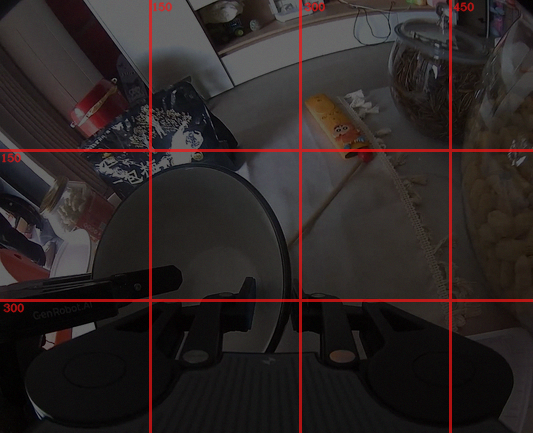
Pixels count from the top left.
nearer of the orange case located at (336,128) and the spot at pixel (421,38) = The spot at pixel (421,38)
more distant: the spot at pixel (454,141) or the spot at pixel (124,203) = The spot at pixel (454,141)
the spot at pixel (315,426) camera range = 3.4 centimeters
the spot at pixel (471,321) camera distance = 17.3 centimeters
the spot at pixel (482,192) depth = 14.0 centimeters
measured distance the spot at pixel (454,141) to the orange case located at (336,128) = 17.6 centimeters
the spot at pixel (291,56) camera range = 124.0 centimeters
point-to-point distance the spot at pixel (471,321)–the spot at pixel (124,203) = 31.9 centimeters
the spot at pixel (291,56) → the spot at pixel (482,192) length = 147.3 centimeters
